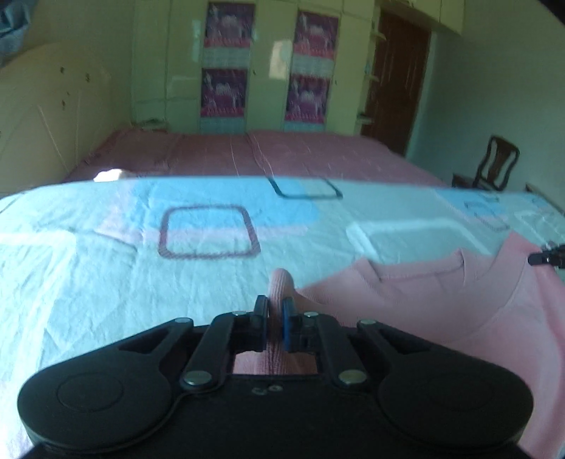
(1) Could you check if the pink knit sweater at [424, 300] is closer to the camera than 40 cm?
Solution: yep
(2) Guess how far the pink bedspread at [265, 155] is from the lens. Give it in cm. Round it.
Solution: 123 cm
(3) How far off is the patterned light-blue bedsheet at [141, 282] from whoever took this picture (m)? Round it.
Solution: 0.21 m
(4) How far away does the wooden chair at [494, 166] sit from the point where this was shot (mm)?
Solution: 1872 mm
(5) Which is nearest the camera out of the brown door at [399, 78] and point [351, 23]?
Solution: point [351, 23]
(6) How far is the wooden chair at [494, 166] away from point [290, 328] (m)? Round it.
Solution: 2.90 m
